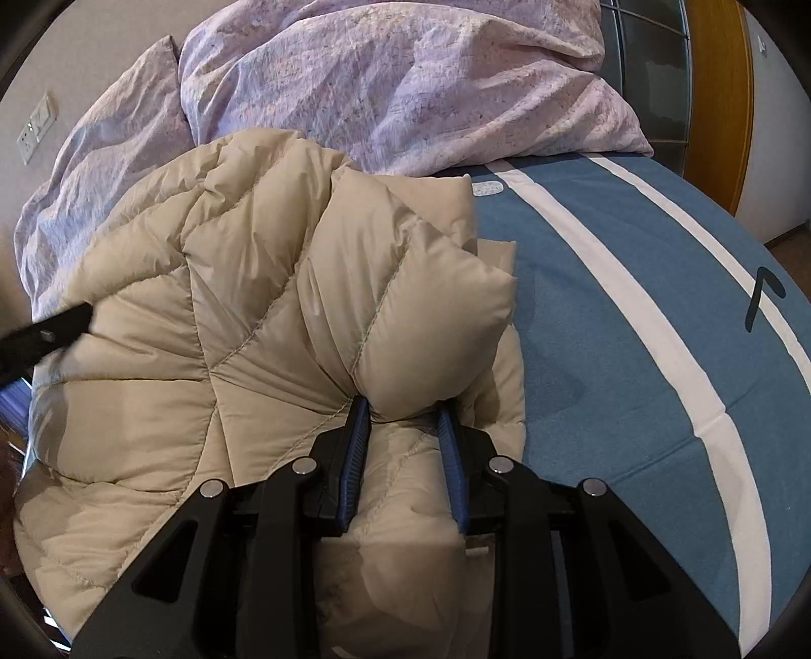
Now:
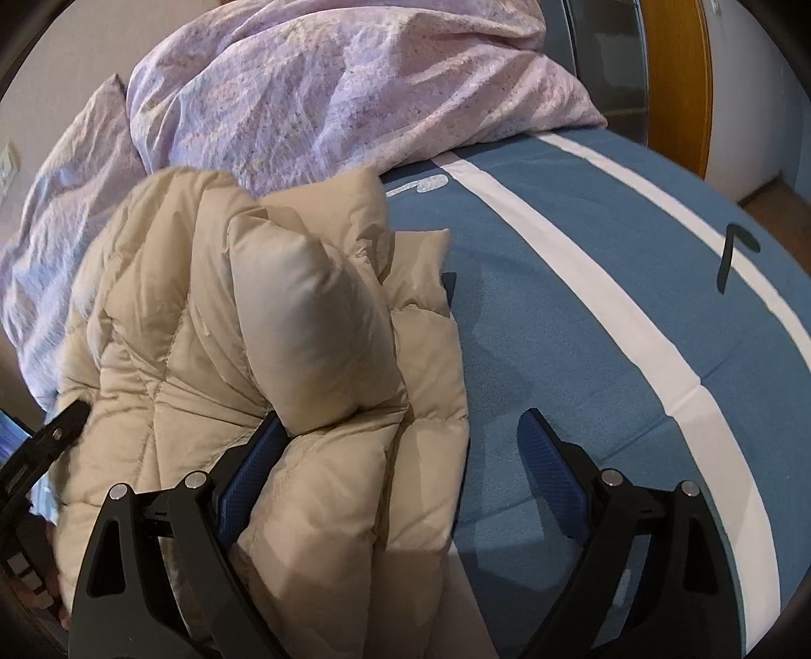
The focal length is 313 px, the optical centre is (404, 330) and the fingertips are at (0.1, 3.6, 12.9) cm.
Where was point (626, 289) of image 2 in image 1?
[667, 315]
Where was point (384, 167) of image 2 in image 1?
[441, 165]
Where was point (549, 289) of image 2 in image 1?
[600, 305]
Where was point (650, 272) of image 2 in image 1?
[687, 303]
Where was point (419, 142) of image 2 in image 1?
[478, 146]
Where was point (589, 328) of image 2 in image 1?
[633, 346]
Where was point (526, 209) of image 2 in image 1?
[579, 227]
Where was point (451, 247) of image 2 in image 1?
[516, 257]
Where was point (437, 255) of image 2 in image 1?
[509, 265]
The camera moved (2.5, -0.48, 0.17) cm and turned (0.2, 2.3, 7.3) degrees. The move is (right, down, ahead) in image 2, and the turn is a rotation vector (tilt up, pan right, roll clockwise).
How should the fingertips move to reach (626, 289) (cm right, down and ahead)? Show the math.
Match in image 1: (667, 315)
Lens distortion: too large to triangulate
Estimated depth ≈ 14.3 cm
Right of the camera ≈ 12.5 cm
Down from the camera ≈ -2.3 cm
From the fingertips = (right, down, depth) − fingertips = (12.5, -2.3, 14.3) − (0.1, 3.6, 12.9) = (12.4, -5.9, 1.4) cm
Between the fingers? no
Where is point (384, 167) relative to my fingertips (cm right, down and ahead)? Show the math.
Match in image 1: (441, 165)
Lens distortion: too large to triangulate
Estimated depth ≈ 28.9 cm
Right of the camera ≈ -2.1 cm
Down from the camera ≈ -16.7 cm
From the fingertips = (right, down, depth) − fingertips = (-2.1, -16.7, 28.9) − (0.1, 3.6, 12.9) = (-2.2, -20.3, 16.0) cm
Between the fingers? no
